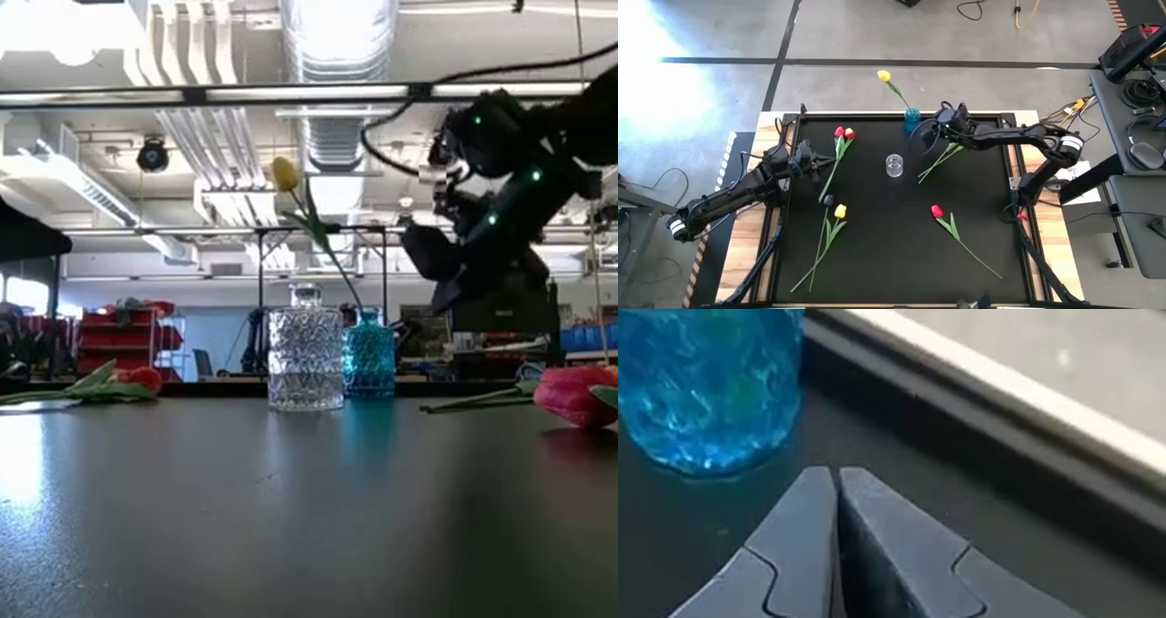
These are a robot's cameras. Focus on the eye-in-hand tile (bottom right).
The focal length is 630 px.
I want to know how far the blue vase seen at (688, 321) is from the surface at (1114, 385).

~1308 mm

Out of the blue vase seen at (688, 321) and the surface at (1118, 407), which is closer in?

the blue vase seen at (688, 321)

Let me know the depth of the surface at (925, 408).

~219 mm

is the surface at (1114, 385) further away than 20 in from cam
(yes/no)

yes

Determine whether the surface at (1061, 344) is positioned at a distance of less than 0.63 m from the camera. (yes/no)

no

